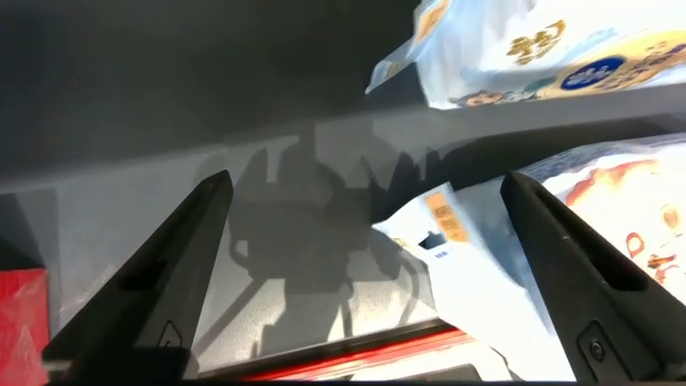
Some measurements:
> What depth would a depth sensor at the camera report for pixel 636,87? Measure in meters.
0.219
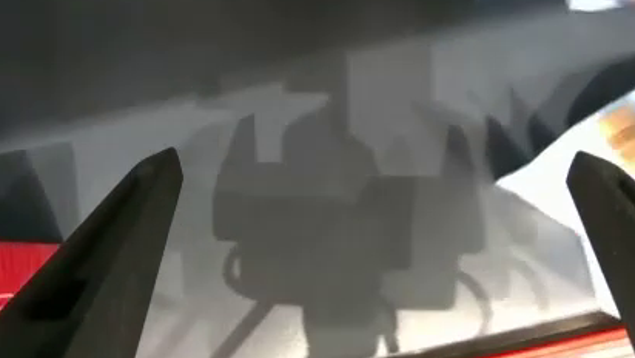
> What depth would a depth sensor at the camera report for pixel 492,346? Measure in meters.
0.204
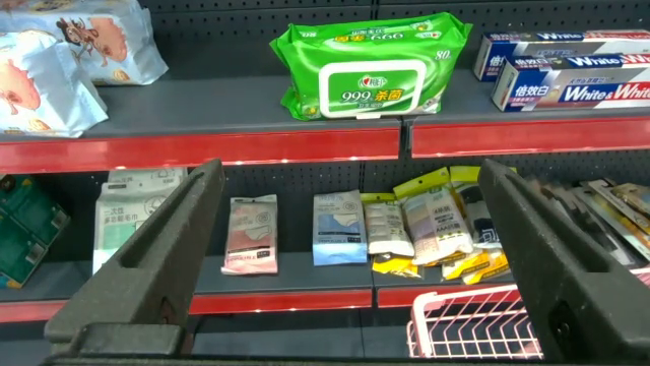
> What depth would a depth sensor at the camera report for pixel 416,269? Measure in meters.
0.684
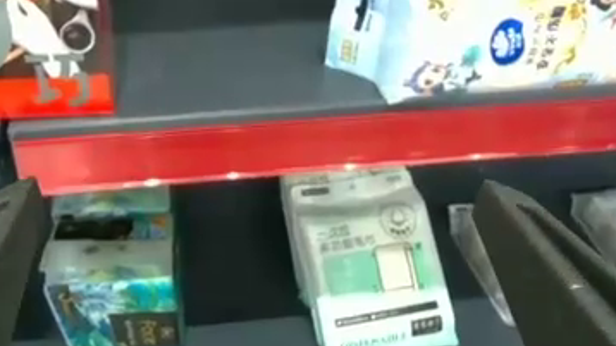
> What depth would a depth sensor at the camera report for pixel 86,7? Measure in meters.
0.343
